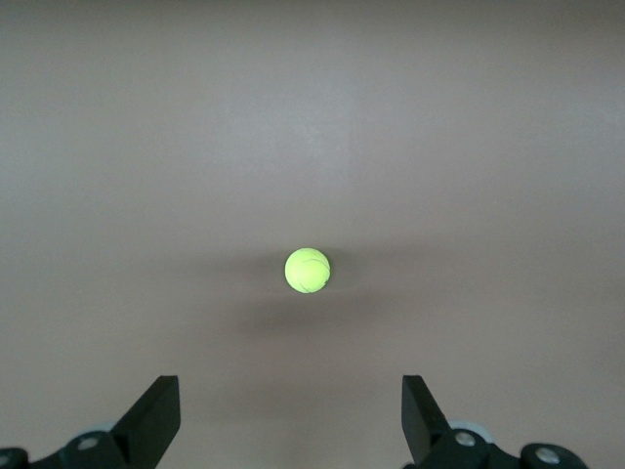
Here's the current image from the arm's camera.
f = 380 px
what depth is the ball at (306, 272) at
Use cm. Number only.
53.6
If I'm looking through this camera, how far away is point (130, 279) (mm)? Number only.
585
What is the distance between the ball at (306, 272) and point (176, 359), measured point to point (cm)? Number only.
26.6
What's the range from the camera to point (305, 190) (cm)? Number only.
57.0
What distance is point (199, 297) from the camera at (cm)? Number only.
59.1
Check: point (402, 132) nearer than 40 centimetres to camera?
no
